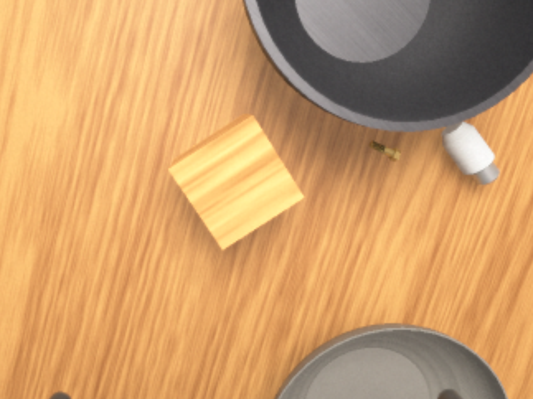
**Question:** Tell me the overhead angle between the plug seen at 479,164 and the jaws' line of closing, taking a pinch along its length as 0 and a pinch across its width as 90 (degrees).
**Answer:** 51

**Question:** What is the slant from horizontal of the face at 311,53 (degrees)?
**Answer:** 44

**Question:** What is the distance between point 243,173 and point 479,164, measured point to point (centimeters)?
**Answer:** 16

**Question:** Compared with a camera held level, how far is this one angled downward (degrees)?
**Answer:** 76

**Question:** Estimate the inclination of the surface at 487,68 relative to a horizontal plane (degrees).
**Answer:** 75

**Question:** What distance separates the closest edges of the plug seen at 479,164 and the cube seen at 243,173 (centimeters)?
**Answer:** 10

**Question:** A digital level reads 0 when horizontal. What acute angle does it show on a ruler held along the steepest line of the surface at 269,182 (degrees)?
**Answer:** 0

